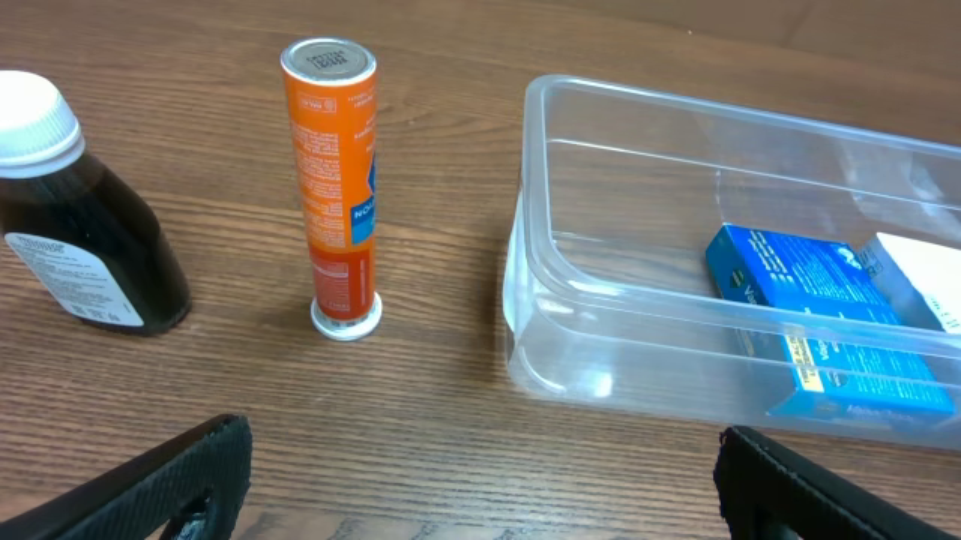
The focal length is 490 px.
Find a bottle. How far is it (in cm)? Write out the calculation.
Position in the image: (78, 224)
Edges: (16, 253), (116, 175)
Apparent size = √((116 − 16)² + (253 − 175)²) = 127 px
Real size ≈ 4.5 cm
Depth = focal length × real size ÷ apparent size = 490 × 4.5 ÷ 127 = 17.4 cm
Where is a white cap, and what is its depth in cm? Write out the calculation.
Position in the image: (41, 137)
Edges: (42, 77), (42, 174)
Apparent size = 174 − 77 = 97 px
Real size ≈ 3.1 cm
Depth = focal length × real size ÷ apparent size = 490 × 3.1 ÷ 97 = 15.7 cm
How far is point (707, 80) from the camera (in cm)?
48.0
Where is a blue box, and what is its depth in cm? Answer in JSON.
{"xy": [778, 270], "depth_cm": 26.4}
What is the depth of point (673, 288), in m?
0.29
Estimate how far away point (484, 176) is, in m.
0.33
